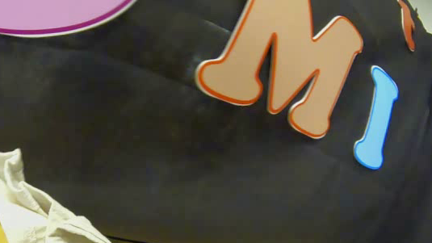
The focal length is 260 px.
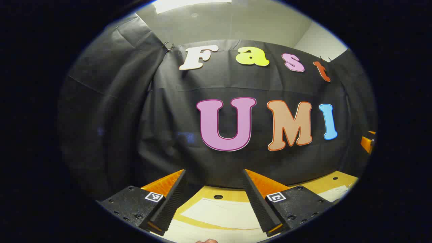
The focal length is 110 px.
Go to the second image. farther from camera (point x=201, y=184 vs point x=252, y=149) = point x=201, y=184
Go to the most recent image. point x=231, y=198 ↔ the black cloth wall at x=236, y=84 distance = 79.0 cm
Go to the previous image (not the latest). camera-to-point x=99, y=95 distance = 28.4 cm
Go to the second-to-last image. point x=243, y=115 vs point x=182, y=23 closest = point x=182, y=23
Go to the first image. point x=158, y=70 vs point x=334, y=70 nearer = point x=158, y=70
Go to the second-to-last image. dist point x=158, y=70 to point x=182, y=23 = 7.5 cm
